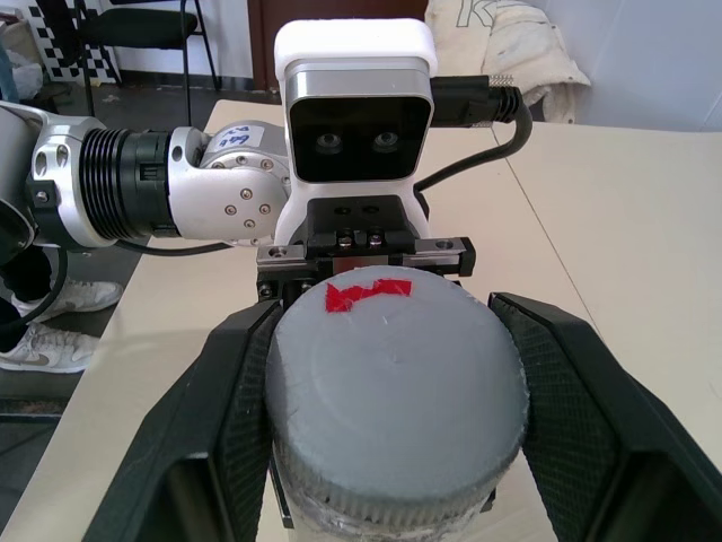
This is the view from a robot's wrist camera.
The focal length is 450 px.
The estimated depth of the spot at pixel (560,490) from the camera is 0.072 metres.
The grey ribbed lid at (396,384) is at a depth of 0.078 metres.
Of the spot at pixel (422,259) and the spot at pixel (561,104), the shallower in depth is the spot at pixel (422,259).
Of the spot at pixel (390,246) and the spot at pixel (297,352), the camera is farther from the spot at pixel (390,246).
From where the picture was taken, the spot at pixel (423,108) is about 0.127 metres away.
